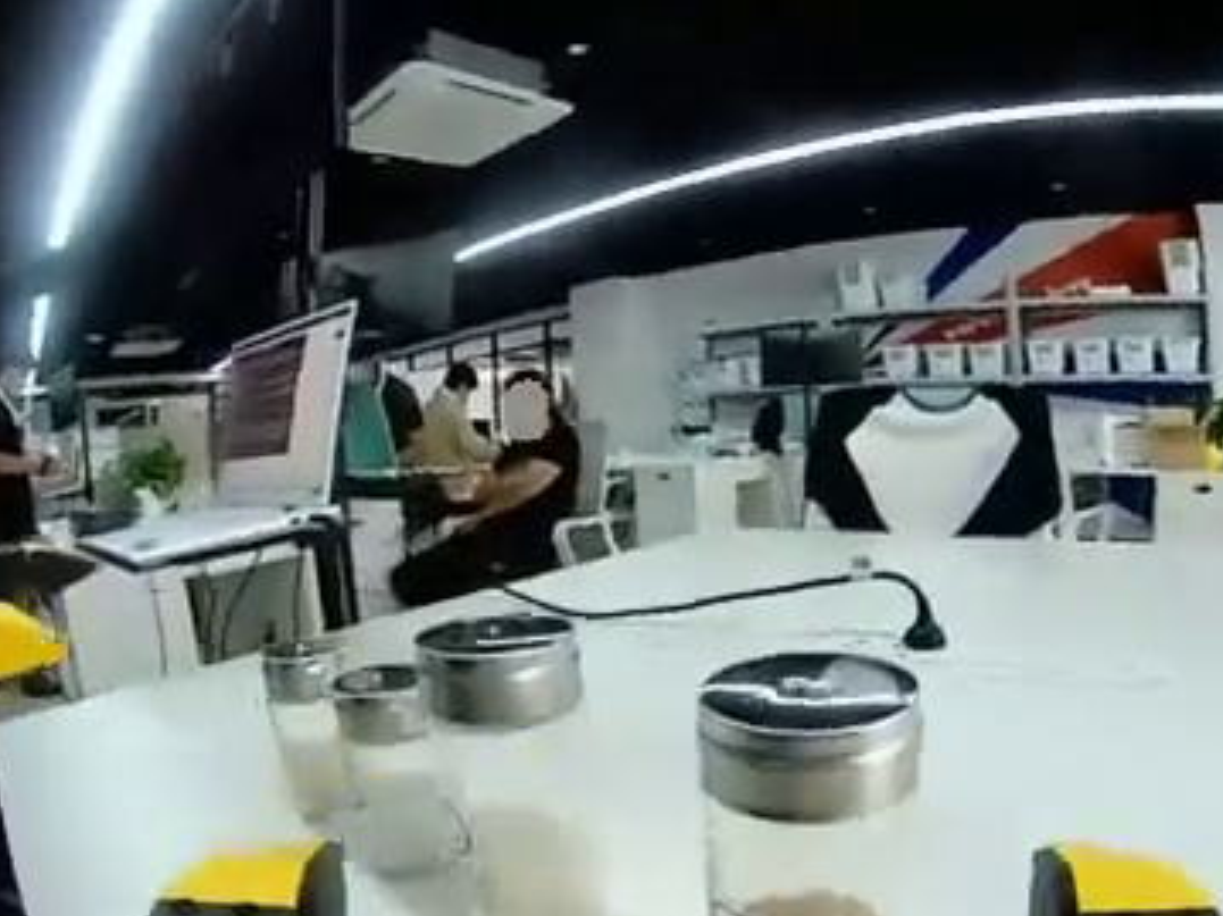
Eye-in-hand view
**Question:** With image x growing to the right, if the target is the silver metal lid at pixel (379, 696) and the gripper is at the metal cap at pixel (812, 737), is the error (target x minus gripper x) positive or negative? Answer in JSON.
**Answer:** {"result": "negative"}

**Question:** If I want to set a napkin beside the metal cap at pixel (812, 737) on the side facing the silver metal lid at pixel (379, 696), which side of the metal cap at pixel (812, 737) is that in the image, left or right? Answer in JSON.
**Answer:** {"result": "left"}

**Question:** Suppose a depth sensor's output is colored so far things are bright and near things are dark. Which of the silver metal lid at pixel (379, 696) or the metal cap at pixel (812, 737) shows up darker? Answer in JSON.
**Answer:** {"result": "the metal cap"}

